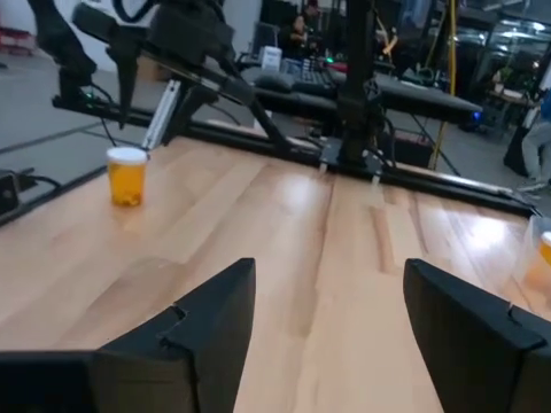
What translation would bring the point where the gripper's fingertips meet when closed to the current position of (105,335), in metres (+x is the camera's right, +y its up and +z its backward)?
(-0.150, -0.082, -0.188)

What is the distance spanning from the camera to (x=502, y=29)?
4340 millimetres

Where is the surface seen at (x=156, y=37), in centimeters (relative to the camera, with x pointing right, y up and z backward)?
(-11.4, 16.4, -36.5)

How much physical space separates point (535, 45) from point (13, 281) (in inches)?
220.82

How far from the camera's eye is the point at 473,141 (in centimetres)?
508.5

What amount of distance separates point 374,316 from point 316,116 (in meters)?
0.851

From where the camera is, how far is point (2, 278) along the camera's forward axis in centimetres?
33.4

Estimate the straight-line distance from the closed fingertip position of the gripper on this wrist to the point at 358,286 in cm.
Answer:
31.8

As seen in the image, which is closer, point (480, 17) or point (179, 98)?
point (179, 98)

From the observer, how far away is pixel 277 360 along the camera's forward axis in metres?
0.300

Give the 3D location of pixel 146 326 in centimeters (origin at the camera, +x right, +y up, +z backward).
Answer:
(-2.2, -2.1, -6.6)

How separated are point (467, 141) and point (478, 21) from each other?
155.4 cm

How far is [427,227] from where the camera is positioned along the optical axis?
579 millimetres

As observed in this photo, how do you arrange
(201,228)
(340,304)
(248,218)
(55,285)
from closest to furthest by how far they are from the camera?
(55,285)
(340,304)
(201,228)
(248,218)

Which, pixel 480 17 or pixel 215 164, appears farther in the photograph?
pixel 480 17

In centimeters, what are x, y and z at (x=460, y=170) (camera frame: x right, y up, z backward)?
(187.8, 36.5, -361.2)

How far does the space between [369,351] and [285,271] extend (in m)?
0.128

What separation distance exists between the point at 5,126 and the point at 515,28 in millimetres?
5334

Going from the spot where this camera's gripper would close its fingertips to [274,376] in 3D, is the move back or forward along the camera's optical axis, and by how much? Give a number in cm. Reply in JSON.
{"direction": "forward", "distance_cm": 17.8}

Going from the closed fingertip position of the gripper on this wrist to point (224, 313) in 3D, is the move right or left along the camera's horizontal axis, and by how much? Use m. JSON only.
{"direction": "left", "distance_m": 0.028}

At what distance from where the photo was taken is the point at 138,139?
72.2cm

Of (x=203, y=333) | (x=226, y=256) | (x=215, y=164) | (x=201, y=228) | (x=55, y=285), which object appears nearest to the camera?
(x=203, y=333)

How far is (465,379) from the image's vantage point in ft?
0.238

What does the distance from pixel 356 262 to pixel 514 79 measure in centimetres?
521.1

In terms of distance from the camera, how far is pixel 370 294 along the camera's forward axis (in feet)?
1.311

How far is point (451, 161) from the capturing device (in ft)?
12.719

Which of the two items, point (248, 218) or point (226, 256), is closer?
point (226, 256)
